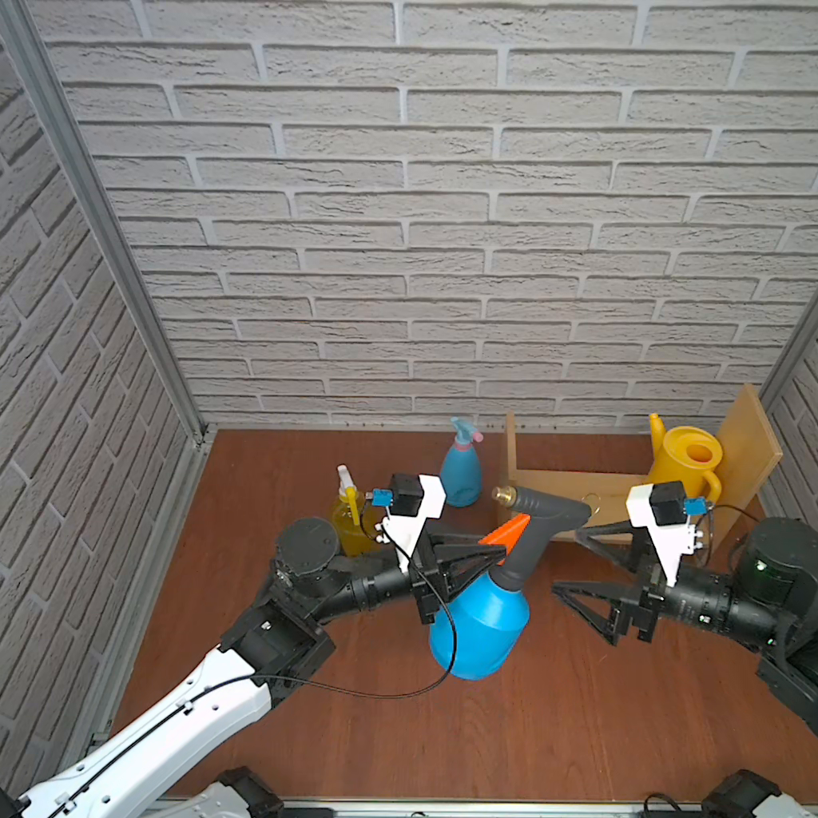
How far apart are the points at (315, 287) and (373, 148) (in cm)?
25.5
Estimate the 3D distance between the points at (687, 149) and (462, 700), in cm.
87.4
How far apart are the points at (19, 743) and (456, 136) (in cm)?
101.6
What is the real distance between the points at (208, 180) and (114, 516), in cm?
55.7
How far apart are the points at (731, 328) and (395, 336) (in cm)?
62.7
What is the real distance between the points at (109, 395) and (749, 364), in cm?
117.2
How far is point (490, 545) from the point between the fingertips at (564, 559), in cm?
8.1
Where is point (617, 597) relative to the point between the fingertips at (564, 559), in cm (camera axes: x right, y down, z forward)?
3.0, 2.3, -8.4
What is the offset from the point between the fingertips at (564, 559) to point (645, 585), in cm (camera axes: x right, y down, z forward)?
5.8, 1.4, -7.4
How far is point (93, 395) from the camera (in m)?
0.906
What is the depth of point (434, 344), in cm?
111.0
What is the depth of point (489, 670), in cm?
65.7
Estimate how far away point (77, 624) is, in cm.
87.9
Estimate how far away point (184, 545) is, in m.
1.047
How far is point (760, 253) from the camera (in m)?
0.965
